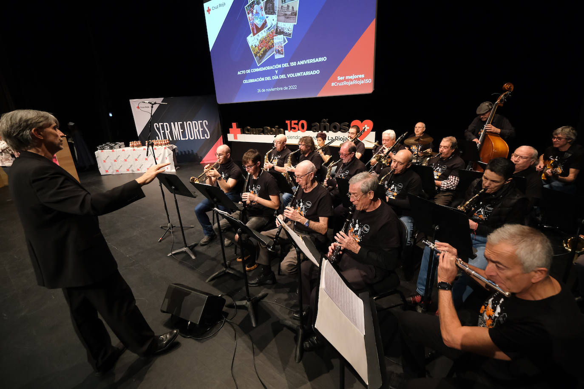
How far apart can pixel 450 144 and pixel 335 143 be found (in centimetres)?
338

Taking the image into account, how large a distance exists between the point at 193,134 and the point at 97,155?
3.27m

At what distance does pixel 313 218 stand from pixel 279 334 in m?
1.25

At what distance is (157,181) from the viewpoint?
8523 mm

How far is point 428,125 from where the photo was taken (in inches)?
224

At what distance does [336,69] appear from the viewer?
623 centimetres

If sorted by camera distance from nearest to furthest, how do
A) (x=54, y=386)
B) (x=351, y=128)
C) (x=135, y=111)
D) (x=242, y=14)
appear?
(x=54, y=386) < (x=351, y=128) < (x=242, y=14) < (x=135, y=111)

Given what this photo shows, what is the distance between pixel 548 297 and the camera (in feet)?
4.62

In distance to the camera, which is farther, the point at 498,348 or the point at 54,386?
the point at 54,386

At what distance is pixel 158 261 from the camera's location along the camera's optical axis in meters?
4.13

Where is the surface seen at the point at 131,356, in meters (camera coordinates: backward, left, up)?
(-2.56, 1.51, -1.53)

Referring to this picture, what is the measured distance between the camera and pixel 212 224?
199 inches

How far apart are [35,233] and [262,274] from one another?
2298mm

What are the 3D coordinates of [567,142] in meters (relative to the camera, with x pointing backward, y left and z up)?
(-4.09, -4.14, 0.79)

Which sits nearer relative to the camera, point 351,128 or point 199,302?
point 199,302

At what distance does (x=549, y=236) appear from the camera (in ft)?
14.0

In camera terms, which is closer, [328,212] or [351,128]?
[328,212]

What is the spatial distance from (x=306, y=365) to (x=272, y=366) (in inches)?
11.9

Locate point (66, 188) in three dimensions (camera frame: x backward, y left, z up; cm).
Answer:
(-182, 151, 4)

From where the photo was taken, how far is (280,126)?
28.4ft

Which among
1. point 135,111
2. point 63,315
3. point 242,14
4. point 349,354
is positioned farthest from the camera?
point 135,111

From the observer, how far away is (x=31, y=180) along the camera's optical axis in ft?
5.88

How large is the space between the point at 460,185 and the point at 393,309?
2039 millimetres
